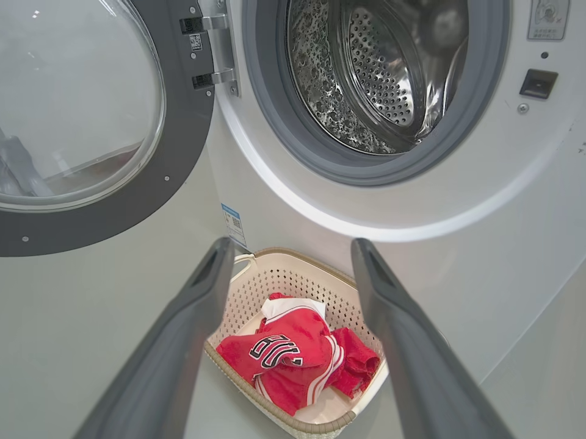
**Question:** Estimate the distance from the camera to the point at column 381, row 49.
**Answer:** About 0.620 meters

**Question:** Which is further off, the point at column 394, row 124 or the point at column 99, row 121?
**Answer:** The point at column 394, row 124

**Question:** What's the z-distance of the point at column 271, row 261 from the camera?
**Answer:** About 0.532 meters

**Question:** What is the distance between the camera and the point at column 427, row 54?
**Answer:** About 0.570 meters

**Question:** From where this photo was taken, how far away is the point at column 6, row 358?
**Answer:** About 0.504 meters

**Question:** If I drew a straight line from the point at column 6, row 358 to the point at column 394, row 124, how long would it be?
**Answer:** About 0.901 meters

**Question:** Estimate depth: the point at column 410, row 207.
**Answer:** About 0.364 meters

